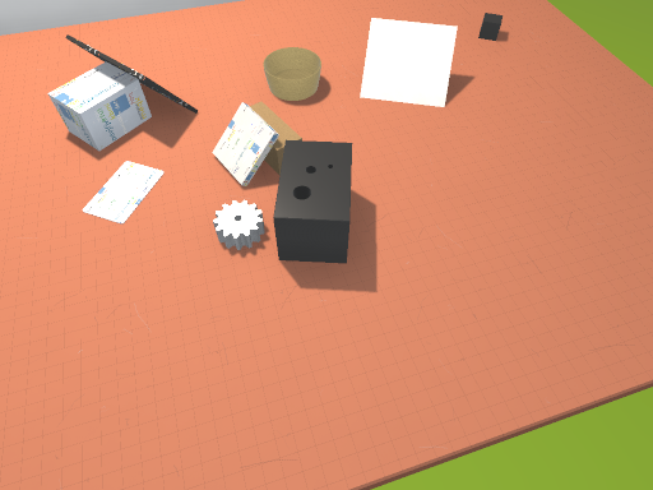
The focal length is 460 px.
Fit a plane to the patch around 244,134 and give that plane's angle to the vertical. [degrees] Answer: 45
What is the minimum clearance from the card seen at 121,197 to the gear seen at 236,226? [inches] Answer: 3.9
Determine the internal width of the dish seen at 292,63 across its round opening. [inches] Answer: 3.0
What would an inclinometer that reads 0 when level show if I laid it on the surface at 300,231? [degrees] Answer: 90
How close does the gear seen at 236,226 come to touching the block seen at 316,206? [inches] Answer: 0.8
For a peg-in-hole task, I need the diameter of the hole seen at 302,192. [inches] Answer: 0.7
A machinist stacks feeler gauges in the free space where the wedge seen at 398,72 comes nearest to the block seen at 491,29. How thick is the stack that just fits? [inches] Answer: 4.6
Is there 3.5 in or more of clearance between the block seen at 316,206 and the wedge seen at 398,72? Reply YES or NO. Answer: YES.
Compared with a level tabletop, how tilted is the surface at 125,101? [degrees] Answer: 90
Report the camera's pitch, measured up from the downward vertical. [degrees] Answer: 36
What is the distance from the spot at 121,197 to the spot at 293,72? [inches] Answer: 12.0
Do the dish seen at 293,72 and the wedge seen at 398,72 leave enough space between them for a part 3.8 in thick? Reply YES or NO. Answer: NO.
